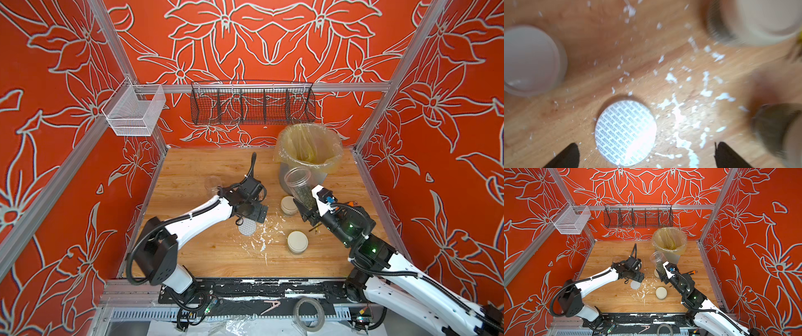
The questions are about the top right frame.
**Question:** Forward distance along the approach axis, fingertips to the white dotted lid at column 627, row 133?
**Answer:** 7.2 cm.

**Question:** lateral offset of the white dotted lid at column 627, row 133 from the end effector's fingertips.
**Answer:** Left: 2.6 cm.

